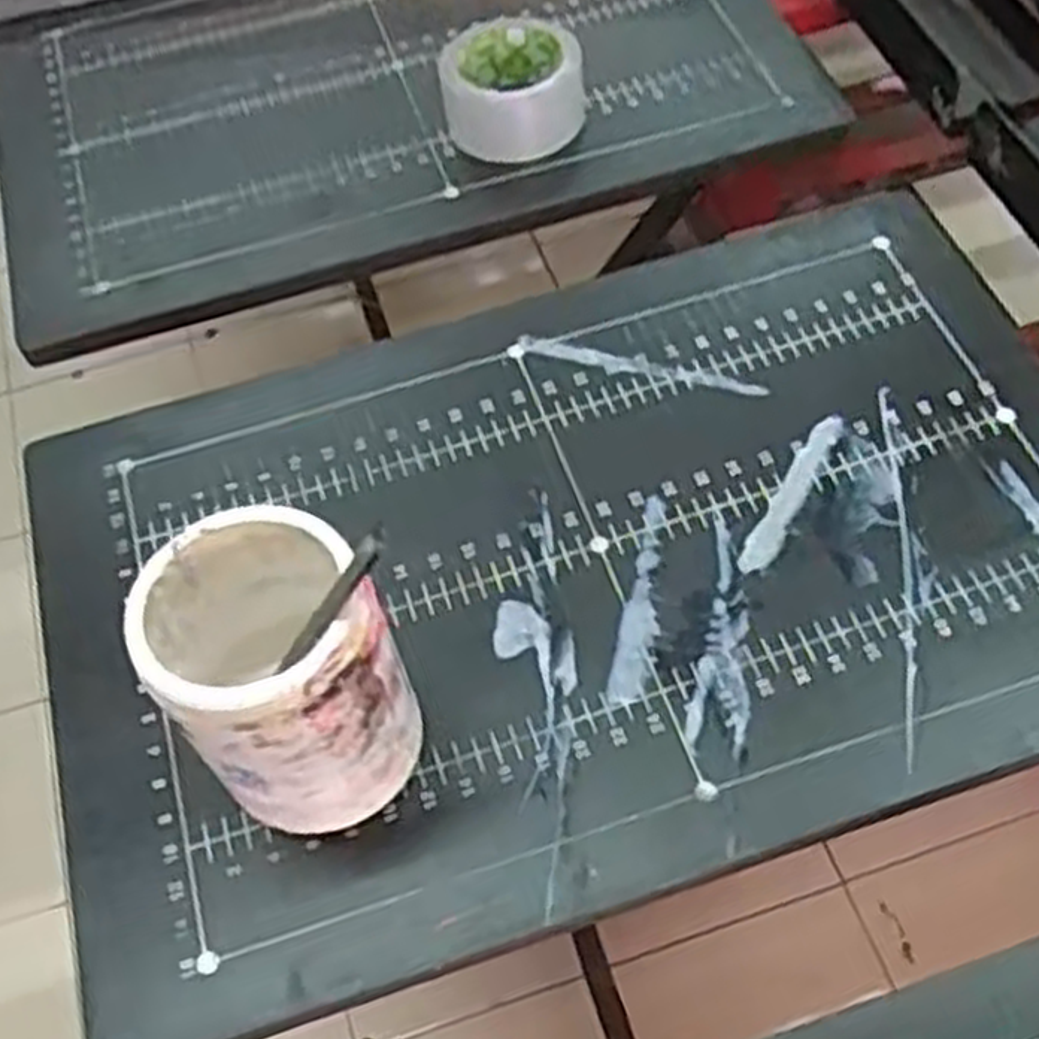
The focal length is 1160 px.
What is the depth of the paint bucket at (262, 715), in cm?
53.2
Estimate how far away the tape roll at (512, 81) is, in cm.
81.7
